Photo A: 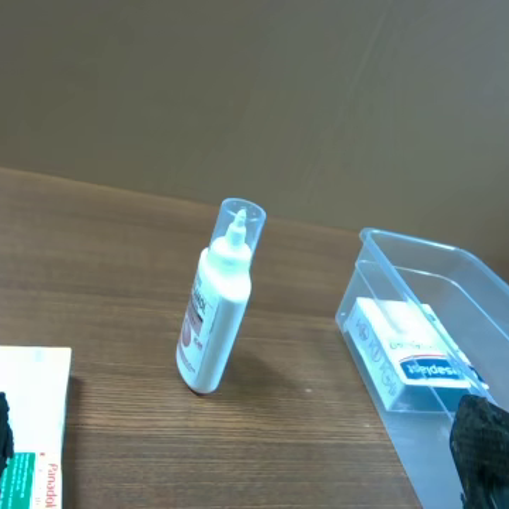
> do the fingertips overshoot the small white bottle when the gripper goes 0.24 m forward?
yes
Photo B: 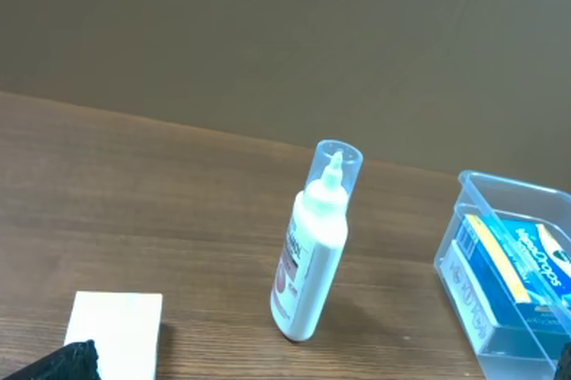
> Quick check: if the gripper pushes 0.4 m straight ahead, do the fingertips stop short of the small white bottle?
no
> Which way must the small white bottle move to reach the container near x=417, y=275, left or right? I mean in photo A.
right
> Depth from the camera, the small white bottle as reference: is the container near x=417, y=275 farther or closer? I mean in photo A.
farther
